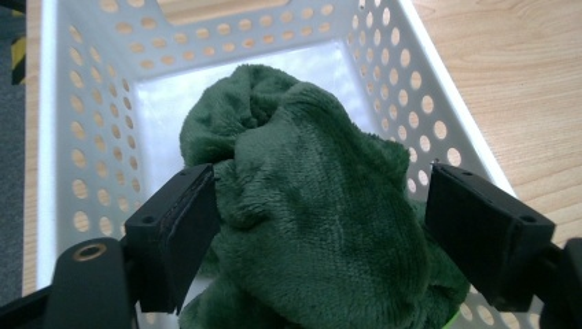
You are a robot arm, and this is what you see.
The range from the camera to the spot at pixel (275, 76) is 16.7 cm.
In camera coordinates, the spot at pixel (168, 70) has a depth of 20.8 cm.
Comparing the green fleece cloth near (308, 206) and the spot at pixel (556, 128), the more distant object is the spot at pixel (556, 128).
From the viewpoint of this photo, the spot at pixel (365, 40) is 18.8 cm away.
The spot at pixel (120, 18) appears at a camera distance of 16.5 cm.
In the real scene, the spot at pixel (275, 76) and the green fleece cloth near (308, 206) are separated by 9.9 cm, point to point.
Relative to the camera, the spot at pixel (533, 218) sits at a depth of 6.5 cm.
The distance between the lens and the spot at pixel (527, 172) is 19.6 cm.
